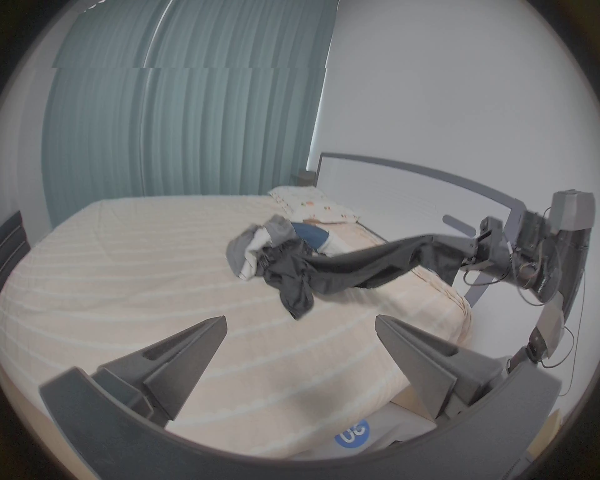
true distance pixel 232,113 to pixel 223,265 (centimeters): 147
dist pixel 258,264 to pixel 289,335 (centimeters): 23
measured depth of pixel 289,335 (centimeters): 33
